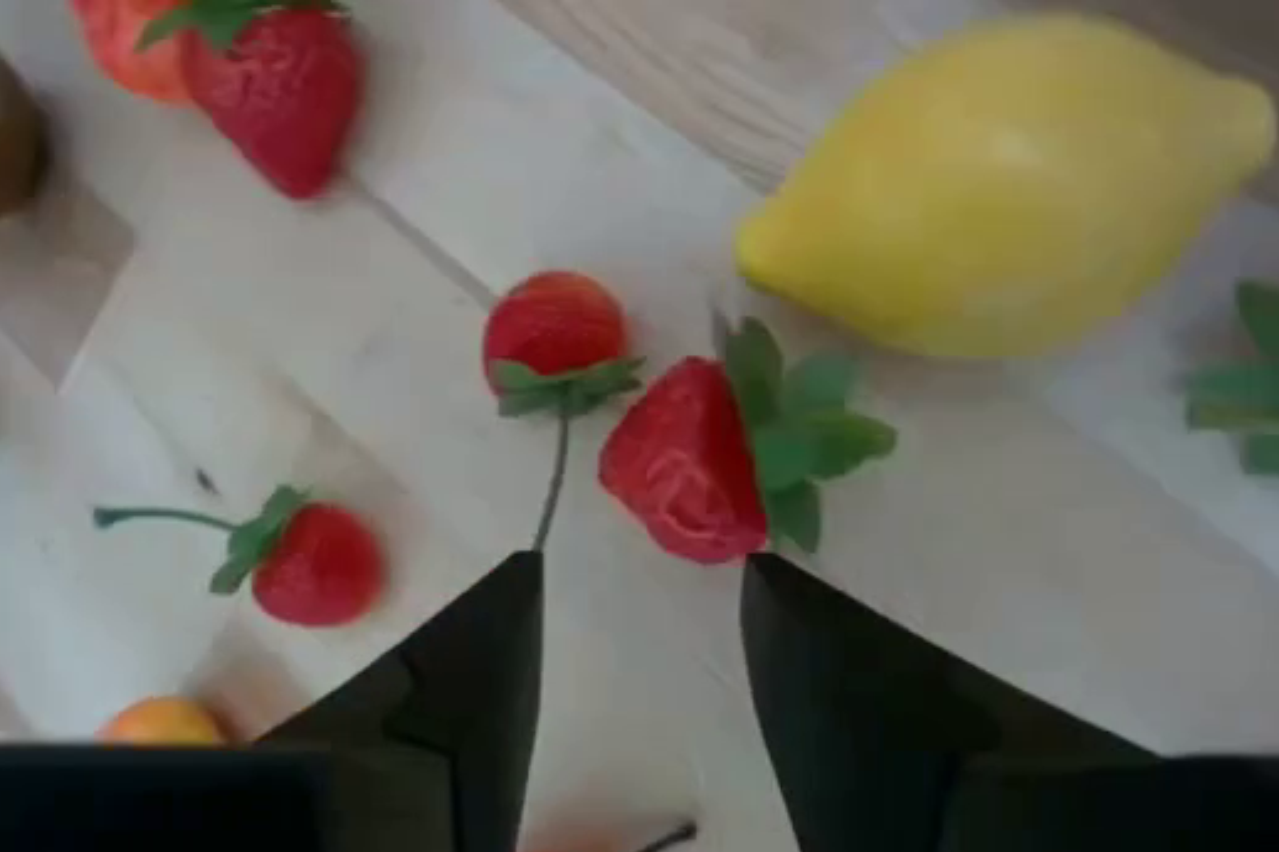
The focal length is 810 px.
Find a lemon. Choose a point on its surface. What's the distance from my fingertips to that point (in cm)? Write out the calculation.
Where the fingertips would meet: at (647, 587), depth ~ 10.9 cm
Lemon: at (1013, 174), depth ~ 9.6 cm
Ahead = object depth - fingertip depth = 9.6 - 10.9 = -1.3 cm
Right of the fingertips ~ 4.3 cm
Down from the fingertips ~ -5.2 cm
Straight-line distance = sqrt(ahead**2 + right**2 + down**2) = sqrt((-1.3)**2 + 4.3**2 + (-5.2)**2) = 6.9 cm
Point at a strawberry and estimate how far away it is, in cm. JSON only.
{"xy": [704, 463], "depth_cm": 11.6}
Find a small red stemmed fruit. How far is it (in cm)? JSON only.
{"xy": [556, 327], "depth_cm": 13.6}
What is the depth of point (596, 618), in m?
0.15
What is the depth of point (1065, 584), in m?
0.13
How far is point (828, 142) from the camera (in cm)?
11.4
